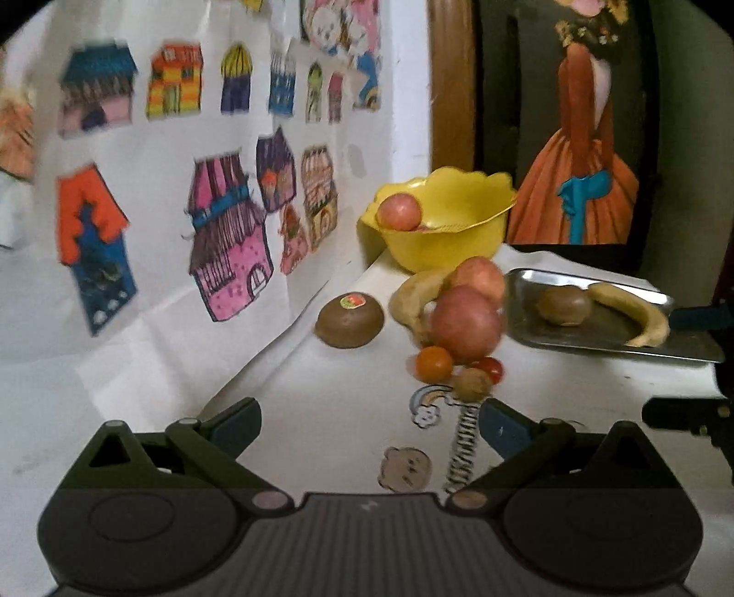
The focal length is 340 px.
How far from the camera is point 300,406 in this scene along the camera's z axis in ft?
0.84

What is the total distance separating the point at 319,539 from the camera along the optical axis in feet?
0.16

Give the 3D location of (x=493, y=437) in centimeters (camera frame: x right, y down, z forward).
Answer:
(4.7, 4.5, 11.7)

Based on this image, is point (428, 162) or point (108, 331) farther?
point (428, 162)

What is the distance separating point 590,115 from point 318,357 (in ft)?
3.30

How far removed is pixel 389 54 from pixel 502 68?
0.36m

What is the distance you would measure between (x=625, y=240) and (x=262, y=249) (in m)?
1.26

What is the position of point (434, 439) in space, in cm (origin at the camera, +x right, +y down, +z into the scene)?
(4.7, 8.6, 23.1)

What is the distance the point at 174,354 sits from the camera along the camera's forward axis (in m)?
0.18

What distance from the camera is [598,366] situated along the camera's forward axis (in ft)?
0.95

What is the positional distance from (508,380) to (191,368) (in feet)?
0.83

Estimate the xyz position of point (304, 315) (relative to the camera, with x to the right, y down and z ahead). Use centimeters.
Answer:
(-6.6, -0.3, 34.2)

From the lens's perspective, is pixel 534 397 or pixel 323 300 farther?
pixel 323 300

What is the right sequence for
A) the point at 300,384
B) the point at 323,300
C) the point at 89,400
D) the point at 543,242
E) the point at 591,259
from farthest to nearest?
1. the point at 591,259
2. the point at 543,242
3. the point at 323,300
4. the point at 300,384
5. the point at 89,400

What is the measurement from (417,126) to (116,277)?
1.840 ft

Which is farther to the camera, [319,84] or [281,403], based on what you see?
[319,84]

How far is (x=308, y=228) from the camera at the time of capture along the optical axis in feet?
1.00

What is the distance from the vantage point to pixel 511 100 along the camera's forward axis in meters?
0.66

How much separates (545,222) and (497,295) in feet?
2.21

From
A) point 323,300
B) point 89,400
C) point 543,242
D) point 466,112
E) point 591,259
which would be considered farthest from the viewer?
point 591,259

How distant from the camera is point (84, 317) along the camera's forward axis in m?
0.12

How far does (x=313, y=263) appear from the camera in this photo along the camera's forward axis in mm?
332

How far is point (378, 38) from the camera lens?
1.297 feet
